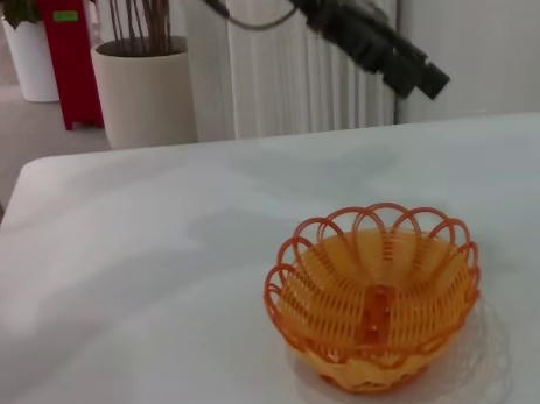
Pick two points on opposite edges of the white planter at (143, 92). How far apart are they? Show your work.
True span ≈ 24.4 cm
Endpoints: (101, 98), (190, 87)
Apparent span = sqrt((190 - 101)^2 + (98 - 87)^2) = 90 px
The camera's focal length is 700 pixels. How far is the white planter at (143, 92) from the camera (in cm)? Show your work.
Depth = focal length * true span / apparent span = 700 * 24.4 / 90 = 189.8 cm
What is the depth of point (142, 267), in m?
0.511
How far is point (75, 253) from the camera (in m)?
0.531
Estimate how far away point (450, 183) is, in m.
0.642
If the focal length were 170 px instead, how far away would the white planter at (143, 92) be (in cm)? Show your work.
Depth = focal length * true span / apparent span = 170 * 24.4 / 90 = 46.1 cm
